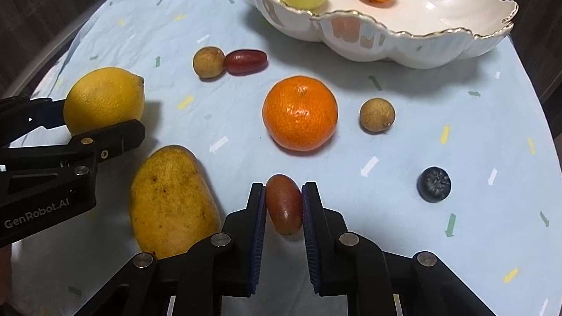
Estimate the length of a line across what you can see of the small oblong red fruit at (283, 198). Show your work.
Physical span ≈ 2.9 cm
Opposite edges: (283, 174), (285, 236)
Span in pixels = √((285 - 283)² + (236 - 174)²) = 62 px
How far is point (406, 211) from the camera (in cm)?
13.2
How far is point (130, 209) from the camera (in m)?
0.113
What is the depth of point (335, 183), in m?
0.147
